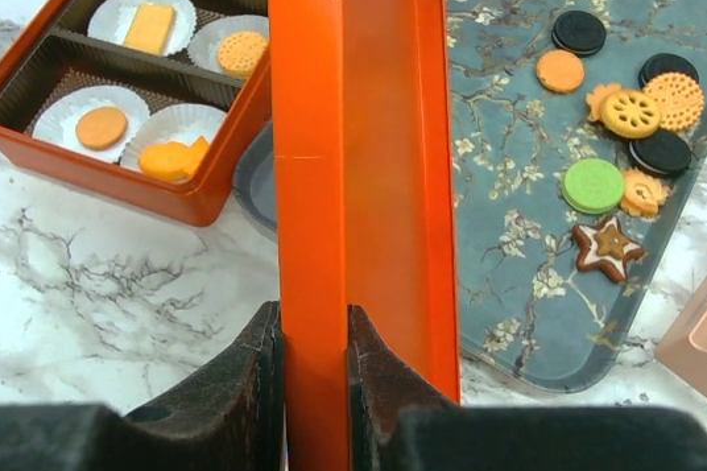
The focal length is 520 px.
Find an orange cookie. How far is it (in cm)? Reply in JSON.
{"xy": [561, 70], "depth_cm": 44.1}
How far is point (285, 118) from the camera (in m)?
0.107
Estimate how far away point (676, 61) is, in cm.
43.5
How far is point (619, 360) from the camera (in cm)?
35.6
